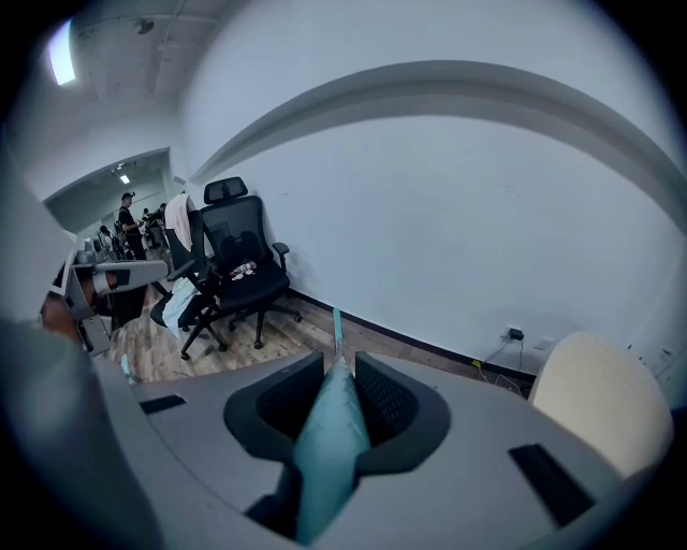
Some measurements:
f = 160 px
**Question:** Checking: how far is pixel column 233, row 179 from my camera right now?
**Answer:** Estimated at 41.3 inches.

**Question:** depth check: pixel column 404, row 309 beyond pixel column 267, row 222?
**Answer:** Nope

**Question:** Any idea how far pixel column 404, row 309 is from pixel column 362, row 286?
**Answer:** Straight line: 12.3 inches.

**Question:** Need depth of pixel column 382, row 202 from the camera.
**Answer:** Roughly 28.8 inches.

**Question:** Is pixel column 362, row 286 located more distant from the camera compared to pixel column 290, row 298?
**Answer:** Nope

